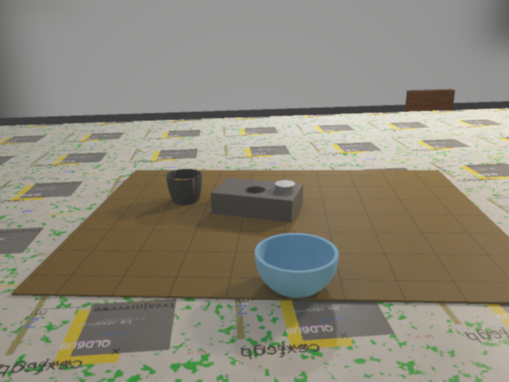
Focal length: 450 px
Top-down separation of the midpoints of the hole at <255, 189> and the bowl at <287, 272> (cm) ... 19.3 cm
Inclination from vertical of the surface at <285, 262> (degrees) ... 37°
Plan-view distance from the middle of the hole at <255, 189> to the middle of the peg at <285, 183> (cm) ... 4.0 cm
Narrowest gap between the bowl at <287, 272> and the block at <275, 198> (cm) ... 10.7 cm
